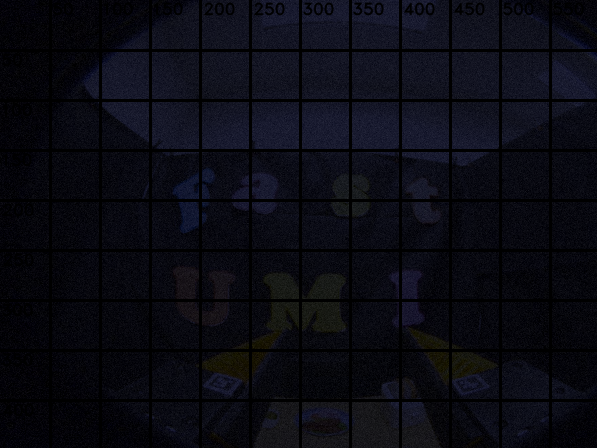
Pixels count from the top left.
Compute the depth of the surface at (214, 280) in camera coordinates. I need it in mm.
~923 mm
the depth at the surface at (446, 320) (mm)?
~777 mm
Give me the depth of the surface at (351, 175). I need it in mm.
~1119 mm
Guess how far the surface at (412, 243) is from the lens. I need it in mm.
~969 mm
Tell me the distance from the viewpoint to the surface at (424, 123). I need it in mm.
~1774 mm
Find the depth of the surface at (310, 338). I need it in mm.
~819 mm
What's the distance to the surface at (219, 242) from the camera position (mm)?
~986 mm
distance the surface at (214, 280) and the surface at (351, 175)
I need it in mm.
~906 mm
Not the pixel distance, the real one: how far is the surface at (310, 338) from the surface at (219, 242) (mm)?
~635 mm
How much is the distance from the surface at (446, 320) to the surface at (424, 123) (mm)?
~2115 mm
